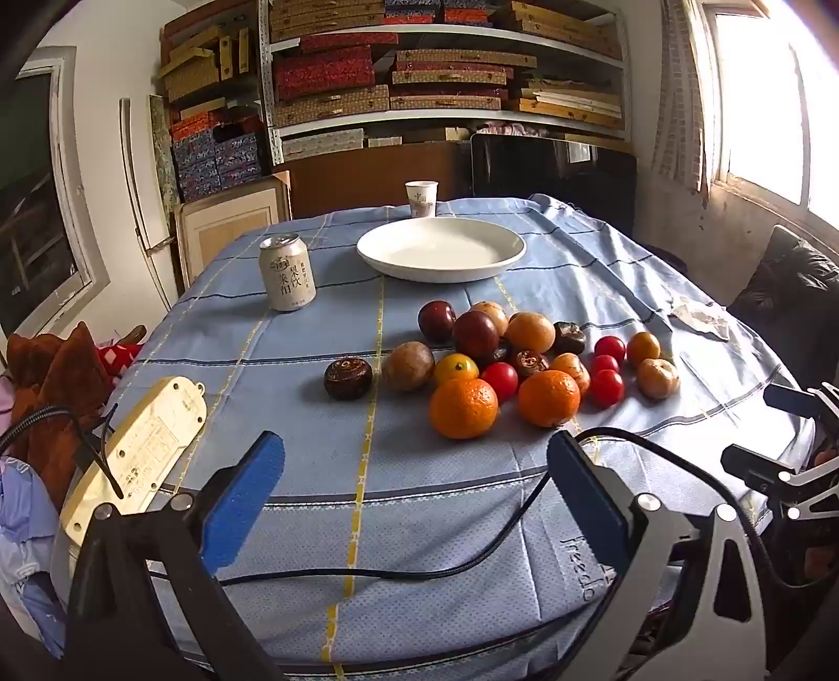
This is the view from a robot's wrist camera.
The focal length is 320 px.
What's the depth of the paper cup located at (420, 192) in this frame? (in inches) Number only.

25.7

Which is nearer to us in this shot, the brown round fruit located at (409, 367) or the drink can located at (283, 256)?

brown round fruit

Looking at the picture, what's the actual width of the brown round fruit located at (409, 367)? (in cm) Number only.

4.4

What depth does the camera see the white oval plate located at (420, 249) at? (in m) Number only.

0.530

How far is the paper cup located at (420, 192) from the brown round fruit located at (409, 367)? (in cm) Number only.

53.4

